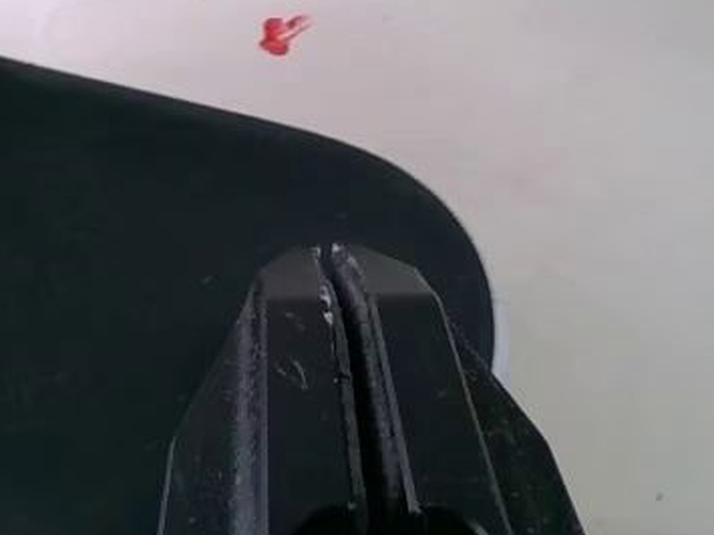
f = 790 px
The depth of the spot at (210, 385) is 0.070 metres.
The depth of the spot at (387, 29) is 0.183 metres.
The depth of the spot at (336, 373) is 0.068 metres.
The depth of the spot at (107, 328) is 0.104 metres.
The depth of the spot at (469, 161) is 0.158 metres.
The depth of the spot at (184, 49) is 0.181 metres.
